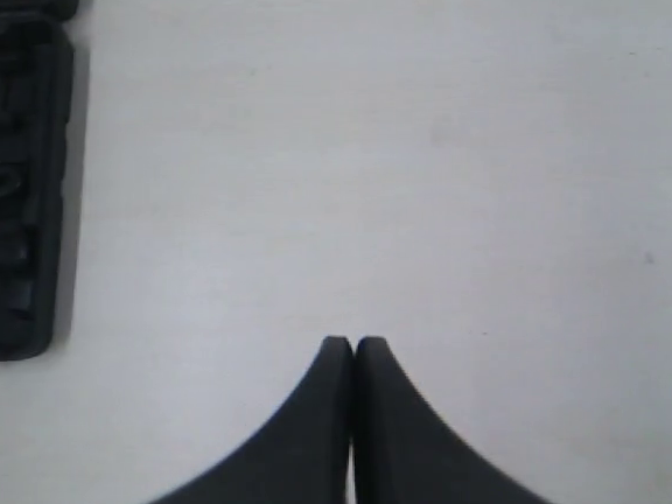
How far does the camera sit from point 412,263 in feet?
1.169

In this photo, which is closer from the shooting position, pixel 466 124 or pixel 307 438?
pixel 307 438

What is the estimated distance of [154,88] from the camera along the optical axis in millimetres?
384

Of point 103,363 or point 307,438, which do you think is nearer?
point 307,438

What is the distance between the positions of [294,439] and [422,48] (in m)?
0.354

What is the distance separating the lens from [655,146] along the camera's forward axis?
370 millimetres

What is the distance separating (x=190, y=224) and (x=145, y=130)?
7.2 centimetres

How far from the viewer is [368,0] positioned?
39.3cm

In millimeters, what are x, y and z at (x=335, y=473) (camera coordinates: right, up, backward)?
(0, -26, -70)

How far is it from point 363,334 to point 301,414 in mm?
266

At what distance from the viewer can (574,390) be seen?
340 mm

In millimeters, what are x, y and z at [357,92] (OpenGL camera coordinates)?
(14, 106, -380)

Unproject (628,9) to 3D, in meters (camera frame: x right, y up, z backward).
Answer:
(0.198, 0.164, -0.388)

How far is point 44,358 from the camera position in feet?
1.140

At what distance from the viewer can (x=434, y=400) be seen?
339 millimetres

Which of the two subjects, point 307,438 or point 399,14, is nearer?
point 307,438

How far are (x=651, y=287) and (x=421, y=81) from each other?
19.3 centimetres

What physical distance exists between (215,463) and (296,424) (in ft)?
0.910

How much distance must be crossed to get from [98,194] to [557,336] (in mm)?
298

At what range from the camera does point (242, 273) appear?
358 mm

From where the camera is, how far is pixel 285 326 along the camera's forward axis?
0.351 metres
